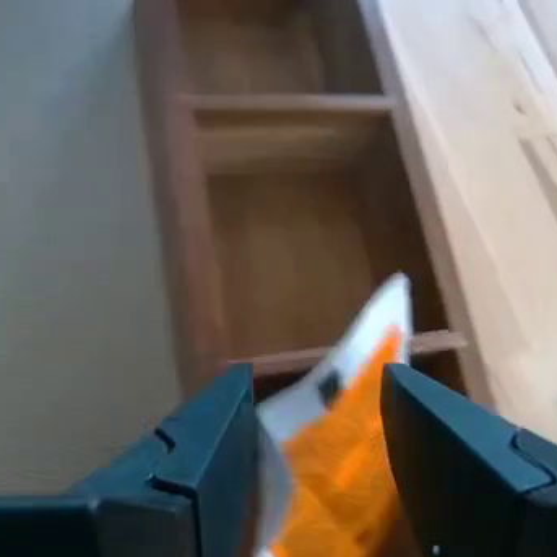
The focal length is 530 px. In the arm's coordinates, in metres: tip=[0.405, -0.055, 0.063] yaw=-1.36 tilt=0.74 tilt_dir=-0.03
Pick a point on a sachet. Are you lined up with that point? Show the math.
Sachet: pixel (372, 333)
Going straight down, the gripper lands at: (321, 386)
Gap right in the picture ≈ 0.013 m
Gap up in the picture ≈ 0.013 m
Picture right, in the arm's axes = (cos(yaw), sin(yaw)) = (cos(-1.36), sin(-1.36)) = (0.209, -0.978)
Picture up, in the arm's axes = (-sin(yaw), cos(yaw)) = (0.978, 0.209)
Move = gap right × picture right + gap up × picture up = 0.013 × (0.209, -0.978) + 0.013 × (0.978, 0.209) = (0.015, -0.010) m
Goal = tip + move = (0.405, -0.055) + (0.015, -0.010) = (0.420, -0.065) m
Length of the move = √(0.015² + (-0.010)²) = 0.018 m
Lined up (within 0.02 m)? 0.018 < 0.02, so yes
